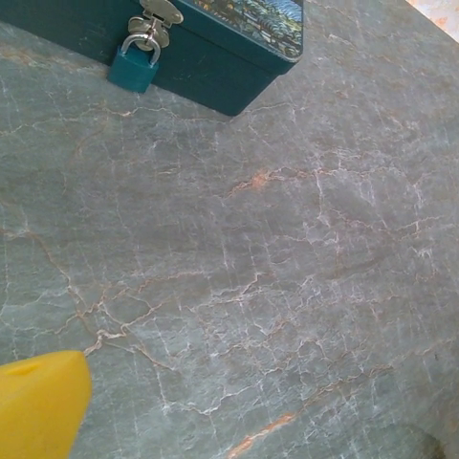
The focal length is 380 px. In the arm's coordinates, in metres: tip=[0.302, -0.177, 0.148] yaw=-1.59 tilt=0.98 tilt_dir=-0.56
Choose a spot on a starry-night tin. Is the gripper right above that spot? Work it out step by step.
Starry-night tin: pixel (208, 38)
Going straight down, the gripper lands at: (120, 365)
Gap right in the picture ≈ 0.010 m
Gap up in the picture ≈ 0.175 m
Picture right, in the arm's axes = (cos(yaw), sin(yaw)) = (cos(-1.59), sin(-1.59)) = (-0.019, -1.000)
Picture up, in the arm's axes = (-sin(yaw), cos(yaw)) = (1.000, -0.019)
Move = gap right * picture right + gap up * picture up = 0.010 * (-0.019, -1.000) + 0.175 * (1.000, -0.019) = (0.175, -0.013) m
Goal = tip + move = (0.302, -0.177) + (0.175, -0.013) = (0.477, -0.190) m
Distance to move = sqrt(0.175^2 + (-0.013)^2) = 0.175 m
Lined up (within 0.02 m)? 0.175 >= 0.02, so no
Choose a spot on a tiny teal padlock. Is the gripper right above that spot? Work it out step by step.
Tiny teal padlock: pixel (134, 69)
Going straight down, the gripper lands at: (120, 365)
Gap right in the picture ≈ -0.019 m (as if seen from straight overhead; perspective puts the point's pixel right of the landing spot)
Gap up in the picture ≈ 0.169 m
Picture right, in the arm's axes = (cos(yaw), sin(yaw)) = (cos(-1.59), sin(-1.59)) = (-0.019, -1.000)
Picture up, in the arm's axes = (-sin(yaw), cos(yaw)) = (1.000, -0.019)
Move = gap right * picture right + gap up * picture up = -0.019 * (-0.019, -1.000) + 0.169 * (1.000, -0.019) = (0.169, 0.016) m
Goal = tip + move = (0.302, -0.177) + (0.169, 0.016) = (0.471, -0.161) m
Distance to move = sqrt(0.169^2 + 0.016^2) = 0.170 m
Lined up (within 0.02 m)? 0.170 >= 0.02, so no
